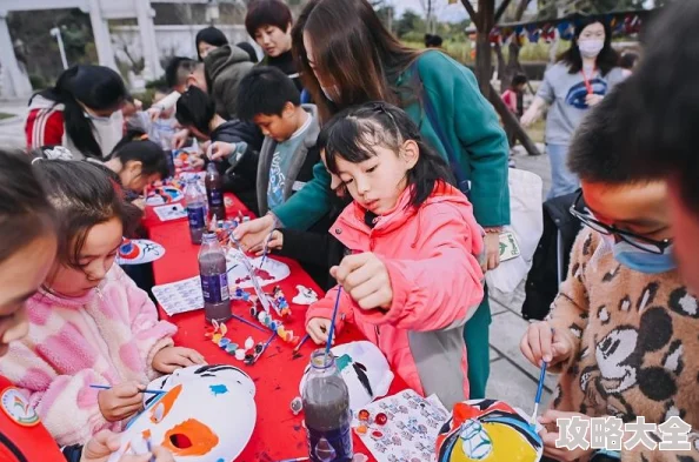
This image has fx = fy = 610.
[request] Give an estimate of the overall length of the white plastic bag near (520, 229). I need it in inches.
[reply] The estimated length of the white plastic bag near (520, 229) is 14.4 in.
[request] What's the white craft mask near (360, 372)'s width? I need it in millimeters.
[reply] The estimated width of the white craft mask near (360, 372) is 153 mm.
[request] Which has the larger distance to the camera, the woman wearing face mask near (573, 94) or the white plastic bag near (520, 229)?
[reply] Of the woman wearing face mask near (573, 94) and the white plastic bag near (520, 229), the one farther from the camera is the woman wearing face mask.
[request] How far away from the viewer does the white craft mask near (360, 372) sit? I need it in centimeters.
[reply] The camera sees the white craft mask near (360, 372) at a depth of 131.6 cm.
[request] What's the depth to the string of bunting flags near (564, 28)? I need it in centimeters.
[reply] In this image, the depth of the string of bunting flags near (564, 28) is roughly 447.2 cm.
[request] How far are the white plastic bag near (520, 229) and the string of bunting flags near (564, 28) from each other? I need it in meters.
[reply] The string of bunting flags near (564, 28) lies at a distance from the white plastic bag near (520, 229) of about 3.183 m.
